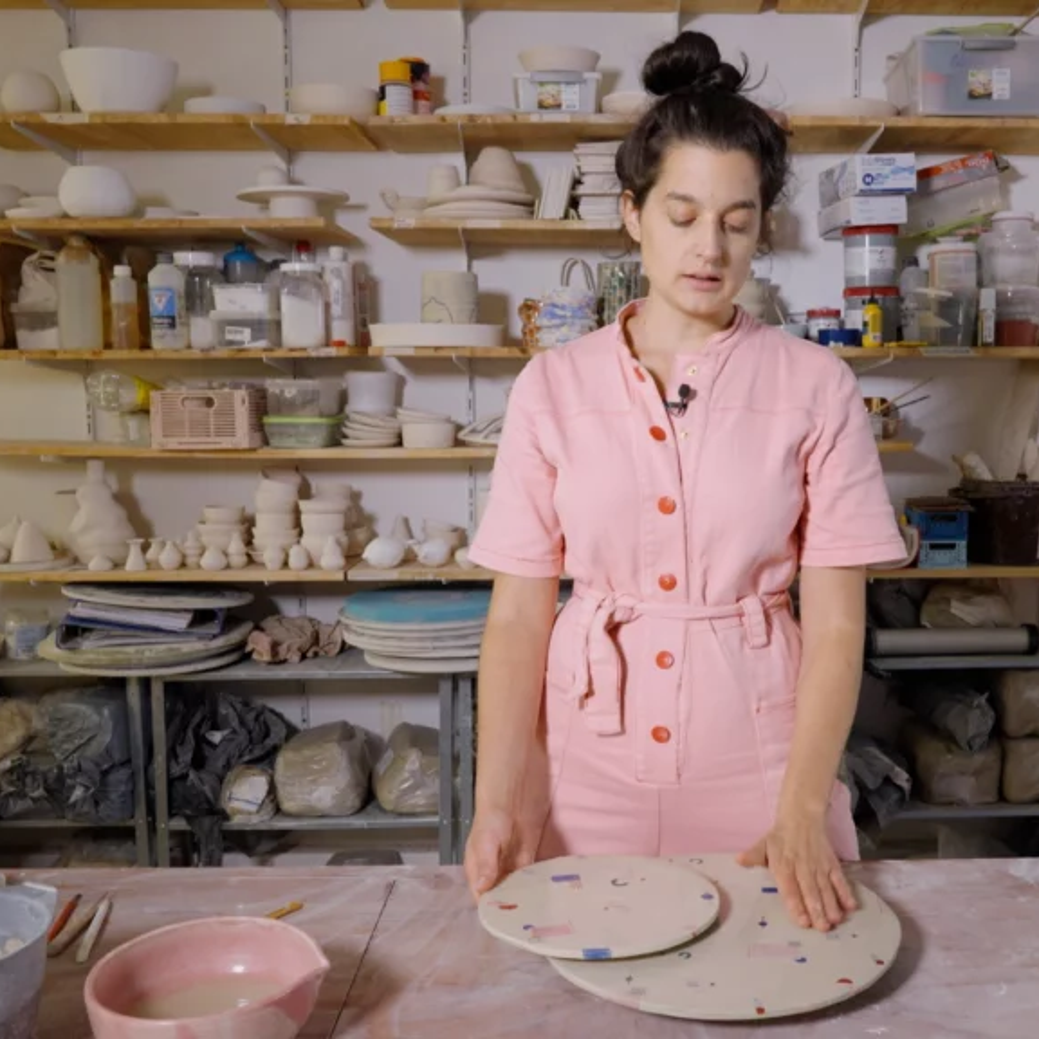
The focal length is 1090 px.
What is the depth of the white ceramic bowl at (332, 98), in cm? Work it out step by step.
Edge pixels: (288, 97), (376, 102)
Real size ≈ 22.6 cm
Size in pixels = √((376 − 288)² + (102 − 97)²) = 88 px
Depth = focal length × real size ÷ size in pixels = 1090 × 22.6 ÷ 88 = 279.9 cm
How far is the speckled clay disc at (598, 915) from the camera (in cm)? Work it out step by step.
Edge pixels: (476, 912), (721, 904)
Real size ≈ 23.9 cm
Size in pixels = √((721 − 476)² + (912 − 904)²) = 245 px
Depth = focal length × real size ÷ size in pixels = 1090 × 23.9 ÷ 245 = 106.3 cm
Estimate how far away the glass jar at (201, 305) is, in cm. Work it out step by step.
Edge pixels: (195, 250), (213, 347)
Real size ≈ 26.5 cm
Size in pixels = √((213 − 195)² + (347 − 250)²) = 99 px
Depth = focal length × real size ÷ size in pixels = 1090 × 26.5 ÷ 99 = 291.8 cm
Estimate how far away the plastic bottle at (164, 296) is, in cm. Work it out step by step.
Edge pixels: (163, 253), (170, 349)
Real size ≈ 25.3 cm
Size in pixels = √((170 − 163)² + (349 − 253)²) = 96 px
Depth = focal length × real size ÷ size in pixels = 1090 × 25.3 ÷ 96 = 287.3 cm
